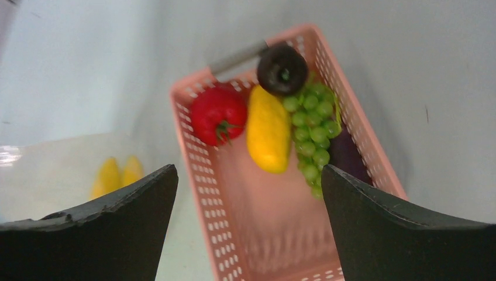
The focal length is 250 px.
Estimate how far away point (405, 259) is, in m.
0.069
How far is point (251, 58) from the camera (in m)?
0.320
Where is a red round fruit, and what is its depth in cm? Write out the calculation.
Location: (218, 114)
Edge pixels: (191, 126), (244, 100)
Apparent size = sqrt((244 - 191)**2 + (126 - 100)**2) = 59 px
Physical size ~ 7.8 cm
Distance from the camera = focal length * physical size / apparent size = 250 * 7.8 / 59 = 33.1 cm
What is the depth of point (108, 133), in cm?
44.6
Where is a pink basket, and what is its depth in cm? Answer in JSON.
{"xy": [275, 229], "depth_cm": 33.4}
